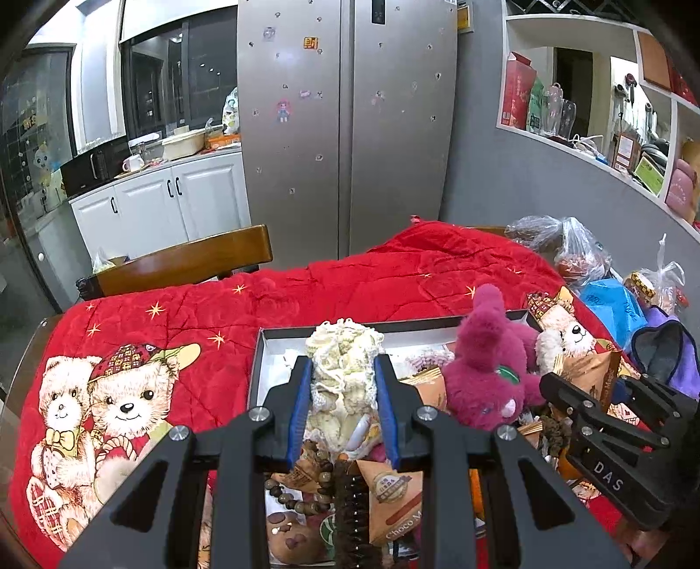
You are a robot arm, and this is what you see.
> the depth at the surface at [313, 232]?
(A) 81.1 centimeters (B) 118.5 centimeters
(B) 118.5 centimeters
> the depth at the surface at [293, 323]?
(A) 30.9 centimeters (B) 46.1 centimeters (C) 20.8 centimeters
(A) 30.9 centimeters
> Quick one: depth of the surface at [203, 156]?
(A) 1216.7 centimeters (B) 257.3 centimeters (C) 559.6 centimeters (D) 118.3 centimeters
(D) 118.3 centimeters
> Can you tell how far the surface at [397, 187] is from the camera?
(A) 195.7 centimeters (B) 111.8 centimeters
(B) 111.8 centimeters
